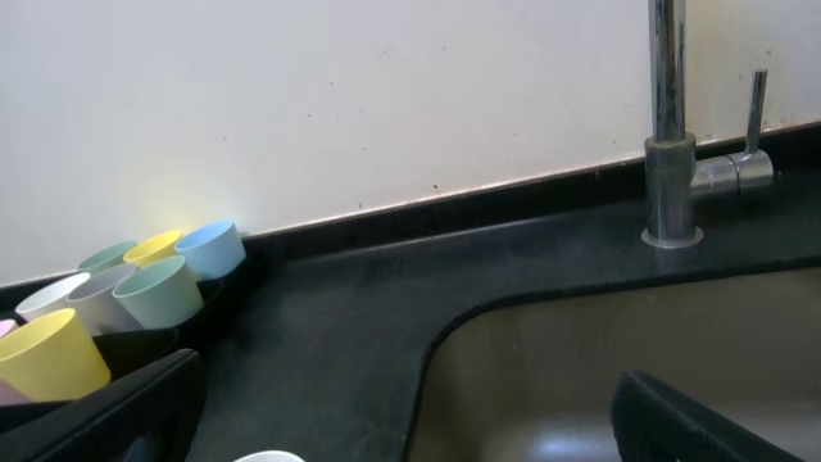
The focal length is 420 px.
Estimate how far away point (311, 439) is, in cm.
30.6
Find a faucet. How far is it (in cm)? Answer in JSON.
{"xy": [685, 180], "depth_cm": 35.6}
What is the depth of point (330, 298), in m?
0.471
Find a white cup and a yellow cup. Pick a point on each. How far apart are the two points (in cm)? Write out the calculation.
White cup: at (104, 315), depth ≈ 45.8 cm
Yellow cup: at (155, 249), depth ≈ 57.0 cm
Gap across the image ≈ 6.9 cm
Depth gap = 57.0 - 45.8 = 11.2 cm
Distance = sqrt(gap across the image^2 + depth gap^2) = sqrt(6.9^2 + 11.2^2) = 13.2 cm
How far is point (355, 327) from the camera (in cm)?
41.0
